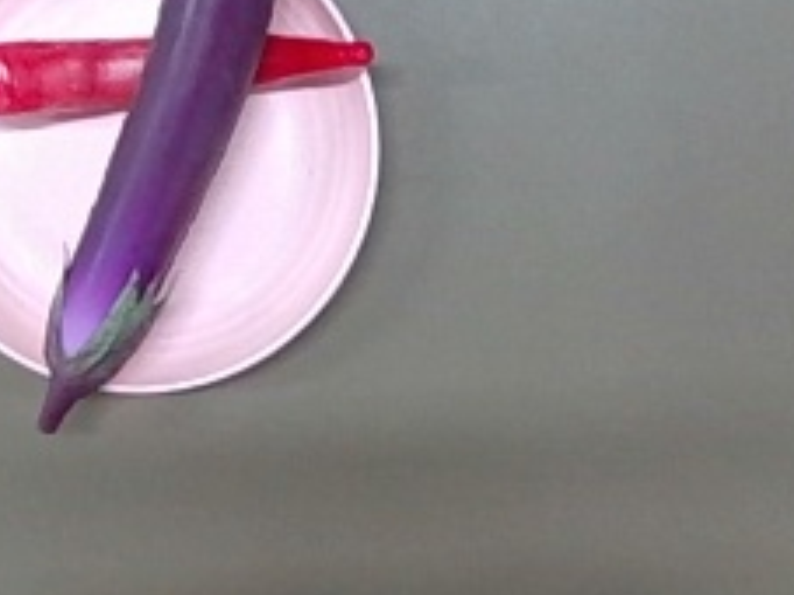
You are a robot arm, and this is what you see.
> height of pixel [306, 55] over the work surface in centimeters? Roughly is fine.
Roughly 3 cm.
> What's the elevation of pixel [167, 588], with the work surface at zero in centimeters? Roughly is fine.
Roughly 0 cm.
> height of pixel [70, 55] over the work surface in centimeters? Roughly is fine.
Roughly 3 cm.
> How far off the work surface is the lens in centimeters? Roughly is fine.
Roughly 57 cm.
